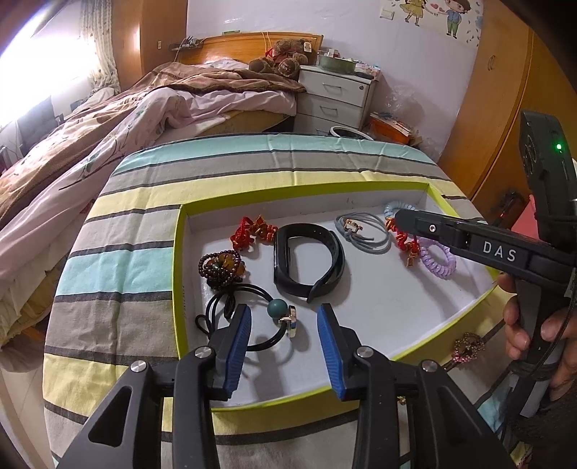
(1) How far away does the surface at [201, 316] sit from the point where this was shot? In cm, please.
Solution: 13.7 centimeters or so.
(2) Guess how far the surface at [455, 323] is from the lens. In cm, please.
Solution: 11.7 centimeters from the camera.
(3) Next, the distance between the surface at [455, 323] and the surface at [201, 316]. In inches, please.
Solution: Straight line: 7.0 inches.
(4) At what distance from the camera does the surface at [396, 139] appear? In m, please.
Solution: Approximately 1.159 meters.
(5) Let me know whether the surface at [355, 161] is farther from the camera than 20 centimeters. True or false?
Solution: true
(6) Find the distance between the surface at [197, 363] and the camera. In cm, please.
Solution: The surface at [197, 363] sits about 6.9 centimeters away.
